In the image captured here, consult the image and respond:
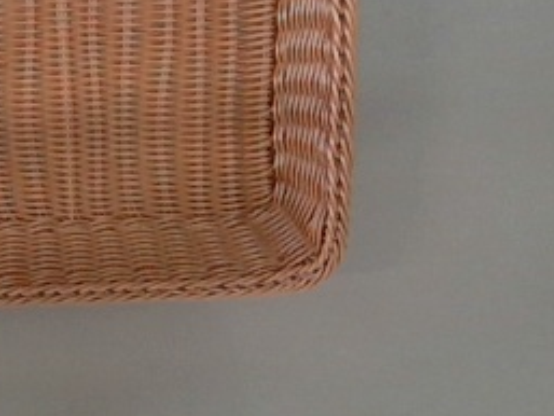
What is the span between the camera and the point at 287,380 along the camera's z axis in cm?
62.9

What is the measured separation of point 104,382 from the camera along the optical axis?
59.7 centimetres

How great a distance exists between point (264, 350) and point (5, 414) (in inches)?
7.60

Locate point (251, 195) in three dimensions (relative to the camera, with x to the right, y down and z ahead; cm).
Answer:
(-1.9, -0.9, 57.5)

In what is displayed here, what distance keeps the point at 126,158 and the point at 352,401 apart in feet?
0.84

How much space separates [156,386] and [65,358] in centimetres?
6.9

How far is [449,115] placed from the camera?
591mm

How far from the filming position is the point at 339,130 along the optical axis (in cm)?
51.1

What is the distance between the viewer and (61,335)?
0.58 m

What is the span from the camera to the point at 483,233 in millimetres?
626

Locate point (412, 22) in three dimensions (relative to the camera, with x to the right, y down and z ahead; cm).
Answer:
(8.8, -12.2, 56.4)

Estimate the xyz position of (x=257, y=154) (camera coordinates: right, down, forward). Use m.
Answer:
(-0.014, -0.036, 0.567)

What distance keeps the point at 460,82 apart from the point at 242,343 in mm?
236

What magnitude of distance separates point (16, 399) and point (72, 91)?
229 mm

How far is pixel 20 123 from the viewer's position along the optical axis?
52.3 cm

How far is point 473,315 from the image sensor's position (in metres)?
0.65

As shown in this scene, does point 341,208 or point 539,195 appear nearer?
point 341,208

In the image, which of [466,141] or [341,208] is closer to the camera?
[341,208]

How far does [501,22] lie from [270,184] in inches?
7.34

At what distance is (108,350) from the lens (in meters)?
0.59
